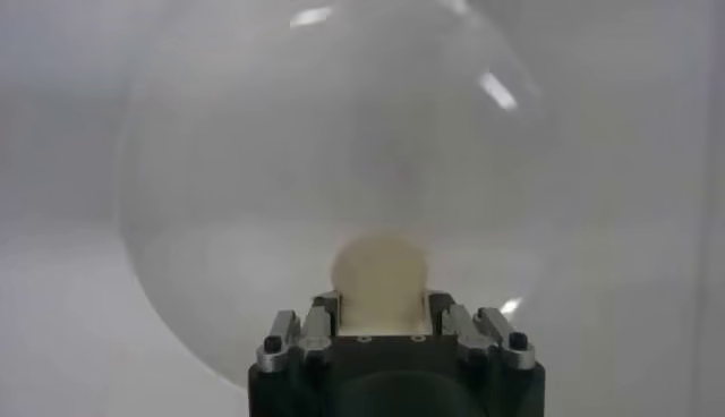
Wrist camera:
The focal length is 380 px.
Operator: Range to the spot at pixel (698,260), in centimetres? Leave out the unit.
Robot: 35.1
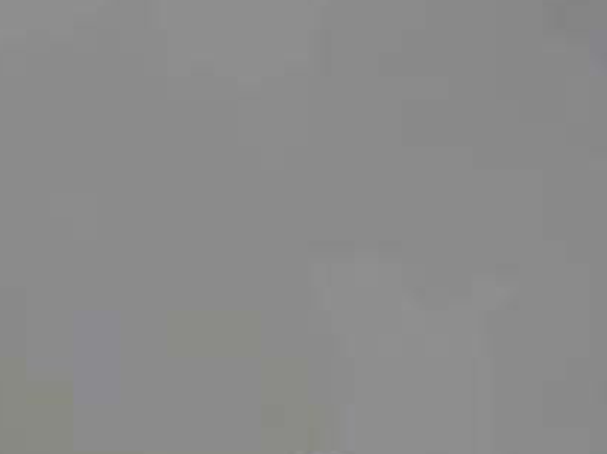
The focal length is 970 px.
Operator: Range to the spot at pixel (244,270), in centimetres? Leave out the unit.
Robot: 70.5
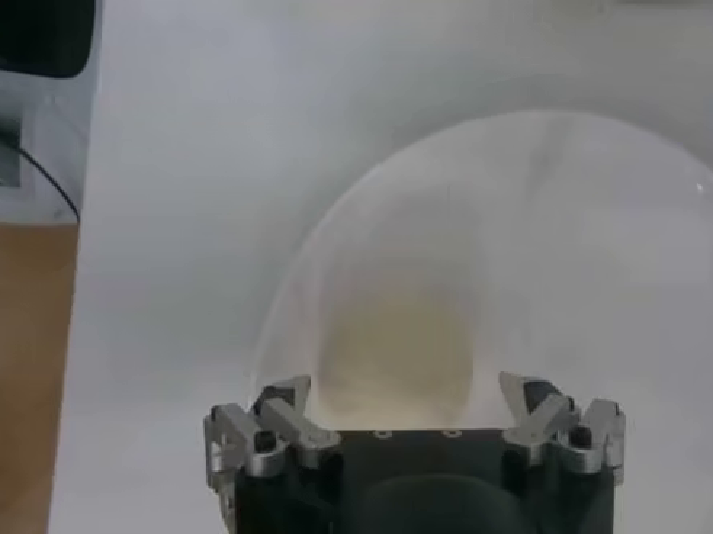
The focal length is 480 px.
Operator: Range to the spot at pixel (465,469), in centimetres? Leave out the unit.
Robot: 14.3
